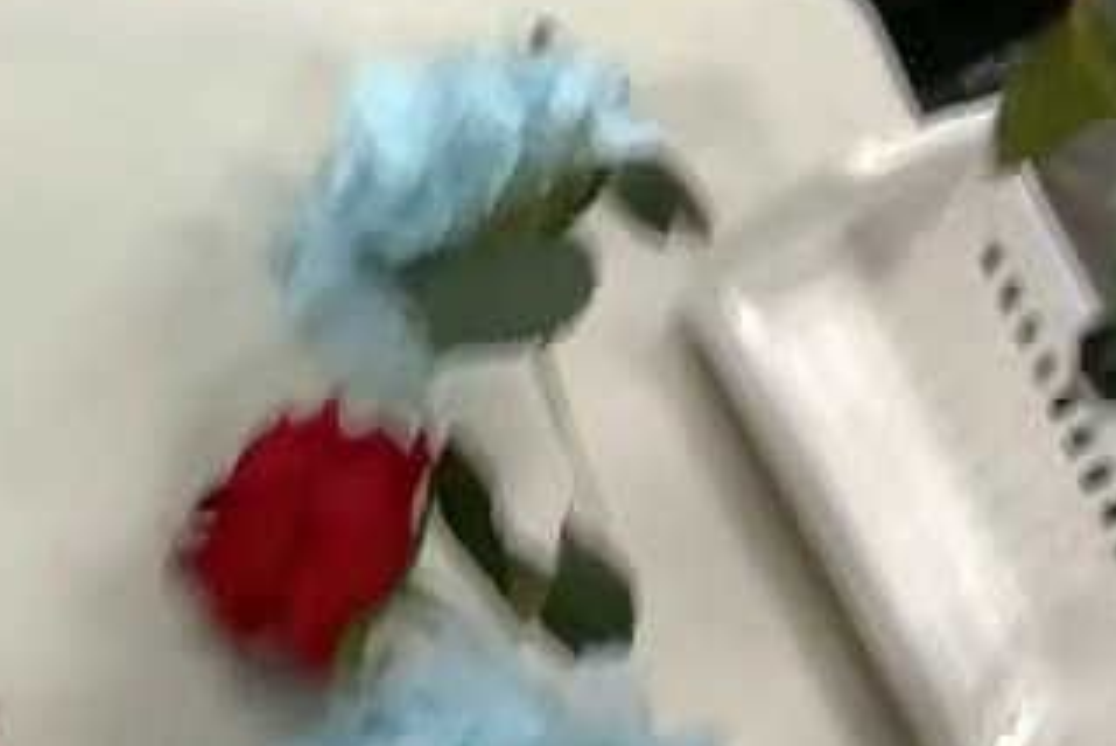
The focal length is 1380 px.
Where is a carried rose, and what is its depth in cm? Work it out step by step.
Pixel: (309, 530)
Opposite edges: (228, 627), (390, 434)
Apparent span = √((390 − 228)² + (627 − 434)²) = 252 px
Actual span ≈ 7.6 cm
Distance = focal length × actual span ÷ apparent span = 1380 × 7.6 ÷ 252 = 41.6 cm
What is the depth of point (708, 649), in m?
0.621
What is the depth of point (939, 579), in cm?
79.0
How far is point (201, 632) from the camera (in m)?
0.435
